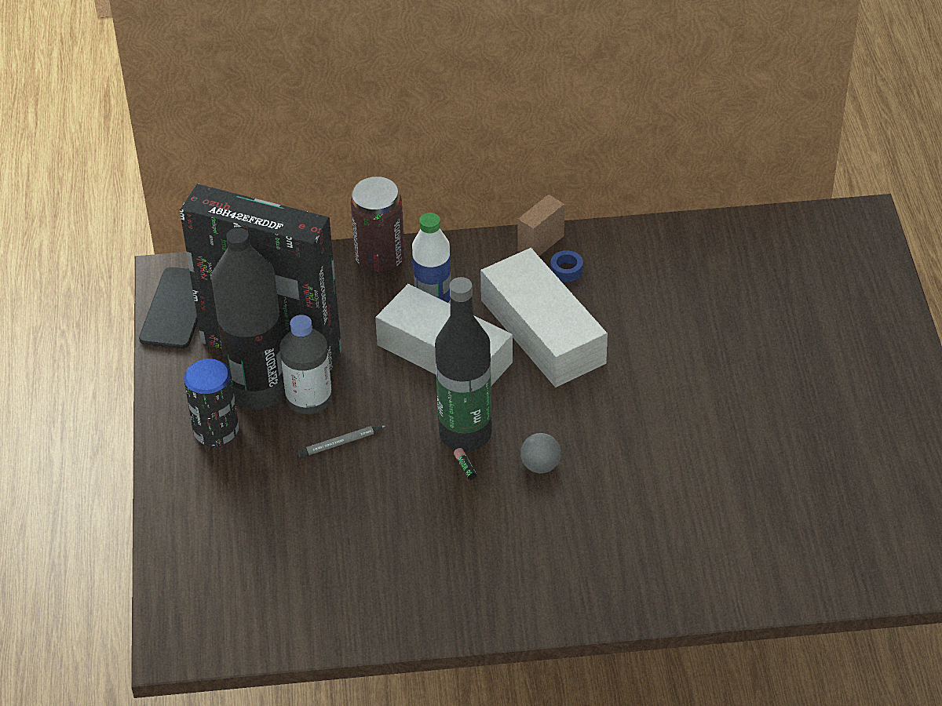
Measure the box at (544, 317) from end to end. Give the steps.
True size ~ 22.2 cm
Edge pixels: (497, 262), (590, 370)
Size in the image = sqrt((590 - 497)**2 + (370 - 262)**2) = 143 px
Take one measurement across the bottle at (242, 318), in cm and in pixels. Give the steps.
True size ~ 8.5 cm
Edge pixels: (218, 322), (279, 314)
Size in the image = sqrt((279 - 218)**2 + (322 - 314)**2) = 62 px
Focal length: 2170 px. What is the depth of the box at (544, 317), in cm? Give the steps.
Distance = focal length * true size / size in the image = 2170 * 22.2 / 143 = 336.9 cm
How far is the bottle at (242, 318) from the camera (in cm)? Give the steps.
Distance = focal length * true size / size in the image = 2170 * 8.5 / 62 = 297.5 cm
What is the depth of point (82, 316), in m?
4.245
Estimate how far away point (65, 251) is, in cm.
436.8
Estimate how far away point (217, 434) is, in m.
3.078
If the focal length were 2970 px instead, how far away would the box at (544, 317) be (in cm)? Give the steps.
Distance = focal length * true size / size in the image = 2970 * 22.2 / 143 = 461.1 cm
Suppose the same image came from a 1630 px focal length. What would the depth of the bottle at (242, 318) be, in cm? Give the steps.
Distance = focal length * true size / size in the image = 1630 * 8.5 / 62 = 223.5 cm
